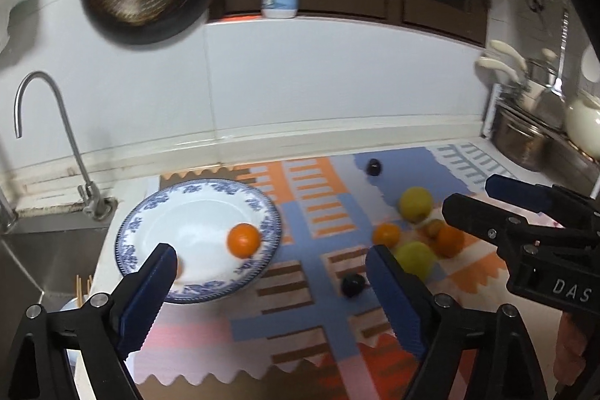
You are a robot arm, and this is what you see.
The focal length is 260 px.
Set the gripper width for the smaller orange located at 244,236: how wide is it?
36 mm.
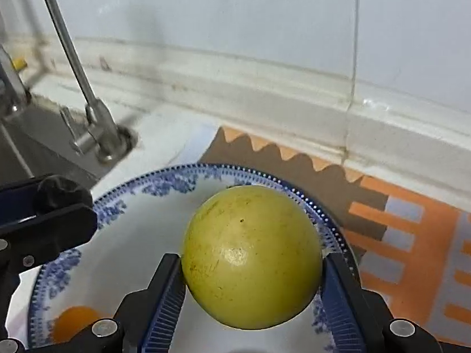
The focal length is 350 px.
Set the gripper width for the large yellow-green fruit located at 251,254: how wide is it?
46 mm.
